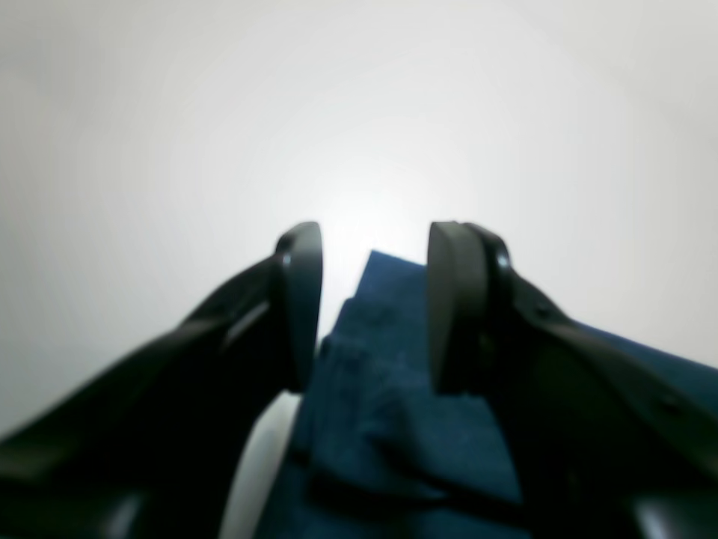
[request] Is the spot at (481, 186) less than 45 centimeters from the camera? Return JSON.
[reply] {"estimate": true}
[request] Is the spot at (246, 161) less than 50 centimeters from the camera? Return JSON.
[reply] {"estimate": true}
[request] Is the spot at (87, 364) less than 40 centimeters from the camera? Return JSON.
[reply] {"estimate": true}
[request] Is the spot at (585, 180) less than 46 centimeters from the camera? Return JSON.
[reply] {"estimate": true}
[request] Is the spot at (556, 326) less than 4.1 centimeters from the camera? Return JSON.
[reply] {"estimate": false}
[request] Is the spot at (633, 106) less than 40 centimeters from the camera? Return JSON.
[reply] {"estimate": true}
